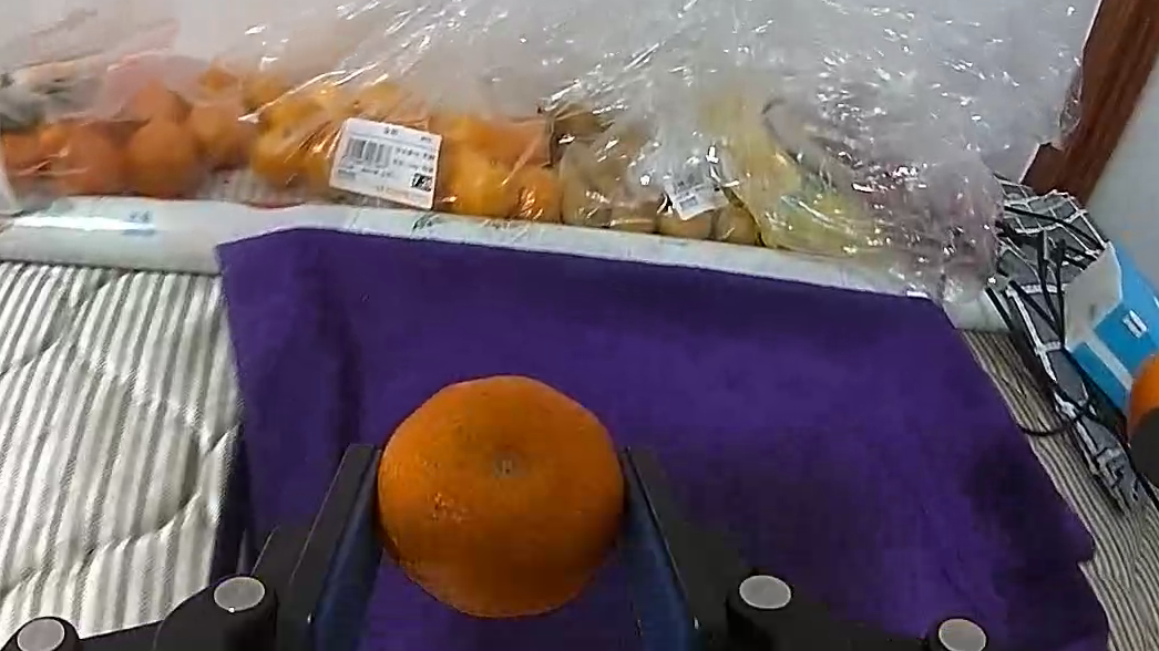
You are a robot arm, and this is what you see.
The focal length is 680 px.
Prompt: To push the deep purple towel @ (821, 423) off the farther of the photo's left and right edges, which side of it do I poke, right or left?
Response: right

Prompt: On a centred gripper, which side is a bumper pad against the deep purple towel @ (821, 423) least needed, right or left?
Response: left

